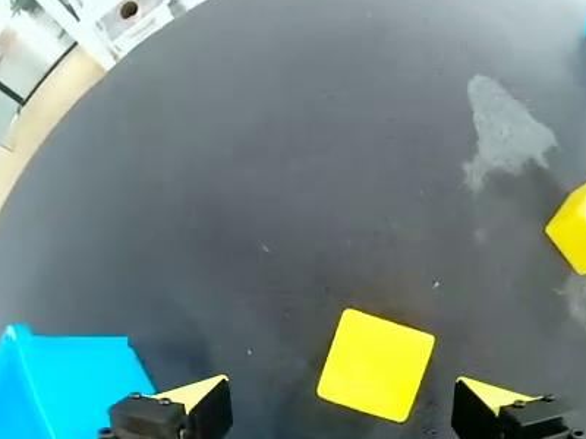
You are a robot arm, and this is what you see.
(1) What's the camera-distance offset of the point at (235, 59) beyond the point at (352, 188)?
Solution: 1.8 in
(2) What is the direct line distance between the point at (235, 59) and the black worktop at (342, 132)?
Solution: 3.7 in
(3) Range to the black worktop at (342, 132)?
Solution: 5.6 in
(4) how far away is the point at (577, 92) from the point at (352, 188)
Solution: 6.7 in
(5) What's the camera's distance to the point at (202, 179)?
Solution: 6.0 in
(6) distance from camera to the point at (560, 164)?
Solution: 4.5 in
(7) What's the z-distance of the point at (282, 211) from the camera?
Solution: 5.4 in
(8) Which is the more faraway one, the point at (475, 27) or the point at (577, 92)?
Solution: The point at (475, 27)
